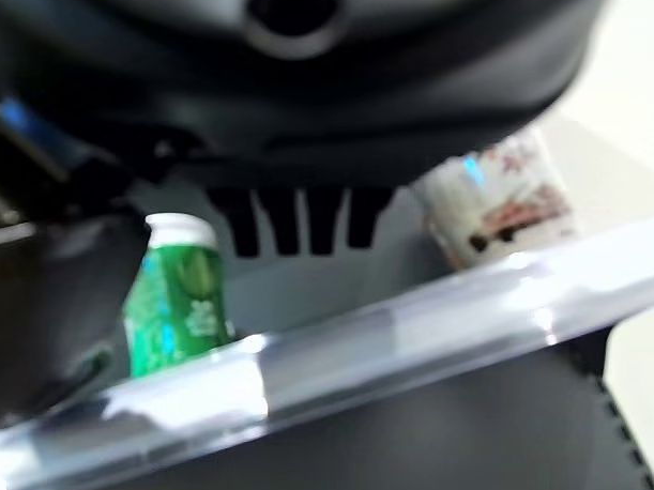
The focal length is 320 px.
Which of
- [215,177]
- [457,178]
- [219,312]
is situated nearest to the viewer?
[215,177]

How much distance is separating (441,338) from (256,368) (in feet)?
0.18

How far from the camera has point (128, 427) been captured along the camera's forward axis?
9.2 centimetres

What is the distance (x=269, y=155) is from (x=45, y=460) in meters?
0.11

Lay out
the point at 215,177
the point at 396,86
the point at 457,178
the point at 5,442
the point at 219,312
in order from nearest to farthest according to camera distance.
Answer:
the point at 396,86, the point at 215,177, the point at 5,442, the point at 219,312, the point at 457,178

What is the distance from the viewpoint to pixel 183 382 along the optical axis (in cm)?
9.6

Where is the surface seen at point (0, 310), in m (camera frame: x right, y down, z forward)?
(-0.062, 0.013, 0.059)

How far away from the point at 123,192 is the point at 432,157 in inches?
2.47

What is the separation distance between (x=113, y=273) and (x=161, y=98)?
4.3 cm

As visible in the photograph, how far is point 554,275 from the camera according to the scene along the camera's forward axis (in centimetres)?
10.5

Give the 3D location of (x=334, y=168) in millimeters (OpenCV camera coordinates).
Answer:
(1, -16, 66)

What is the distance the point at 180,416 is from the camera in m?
0.09

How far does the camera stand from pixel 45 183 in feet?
0.19

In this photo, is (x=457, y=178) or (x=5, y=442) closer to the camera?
(x=5, y=442)

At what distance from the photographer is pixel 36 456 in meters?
0.09

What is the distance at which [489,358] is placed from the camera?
9.6cm

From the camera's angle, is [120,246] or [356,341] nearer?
[120,246]

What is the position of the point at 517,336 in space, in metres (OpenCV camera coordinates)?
(0.055, 0.027, 0.094)

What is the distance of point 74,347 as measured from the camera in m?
0.08

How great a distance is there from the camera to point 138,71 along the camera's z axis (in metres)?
0.04

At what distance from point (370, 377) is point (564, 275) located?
7.0 centimetres

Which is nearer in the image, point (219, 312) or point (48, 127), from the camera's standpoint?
point (48, 127)

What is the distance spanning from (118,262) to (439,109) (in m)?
0.07
